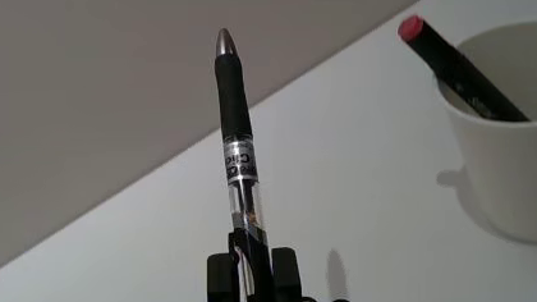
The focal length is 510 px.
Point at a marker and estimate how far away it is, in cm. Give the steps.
Location: (449, 63)
Edges: (449, 87), (471, 64)
Apparent size = √((471 - 449)² + (87 - 64)²) = 32 px
True size ≈ 1.6 cm
Depth = focal length × true size / apparent size = 510 × 1.6 / 32 = 25.5 cm
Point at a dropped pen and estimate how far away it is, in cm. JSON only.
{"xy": [235, 126], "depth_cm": 19.1}
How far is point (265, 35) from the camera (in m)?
0.490
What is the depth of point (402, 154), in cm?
38.8
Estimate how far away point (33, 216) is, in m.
0.468
